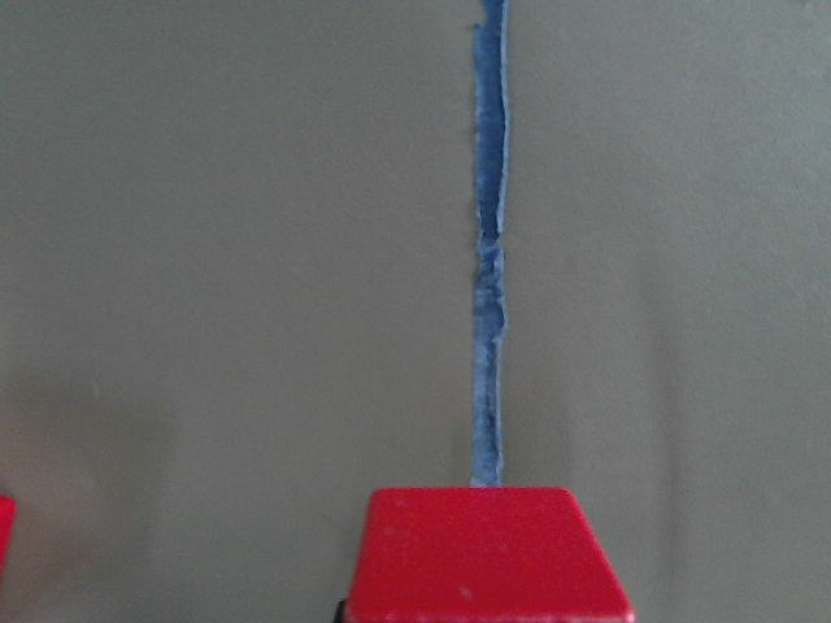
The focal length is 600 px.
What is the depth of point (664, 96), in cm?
15.8
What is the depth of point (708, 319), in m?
0.17
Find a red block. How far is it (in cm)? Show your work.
Location: (457, 554)
Endpoints: (360, 555), (604, 555)
Size in pixels = 604 − 360 = 244 px
Physical size ≈ 4.1 cm
Depth = focal length × physical size ÷ size in pixels = 600 × 4.1 ÷ 244 = 10.1 cm
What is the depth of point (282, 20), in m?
0.16
